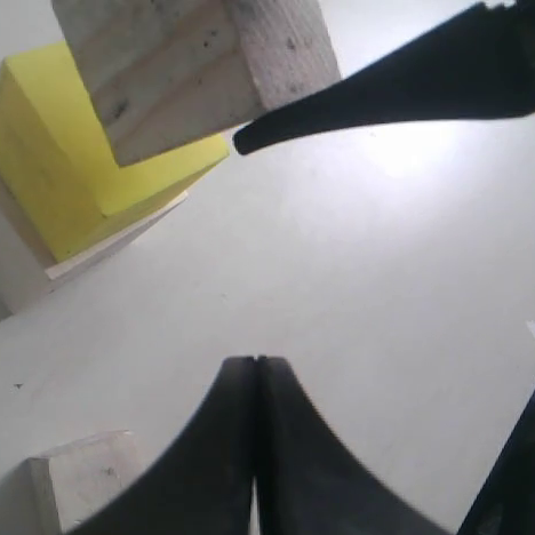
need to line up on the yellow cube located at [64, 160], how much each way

Left by 6.3 cm; up by 3.4 cm

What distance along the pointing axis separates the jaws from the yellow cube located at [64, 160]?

8.1 cm

